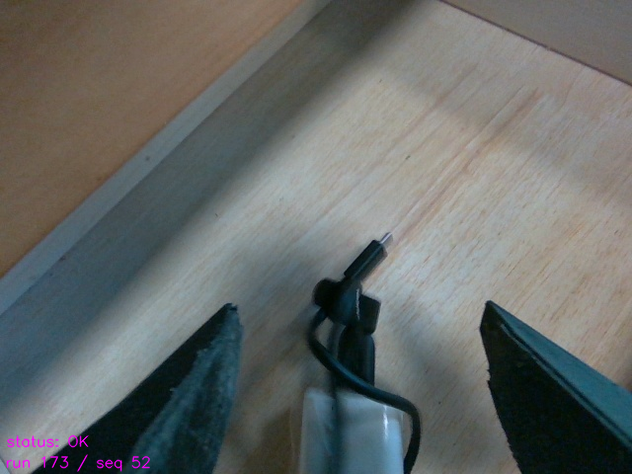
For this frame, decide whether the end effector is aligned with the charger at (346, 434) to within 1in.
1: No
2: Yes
1
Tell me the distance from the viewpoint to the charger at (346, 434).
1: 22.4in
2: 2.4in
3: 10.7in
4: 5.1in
4
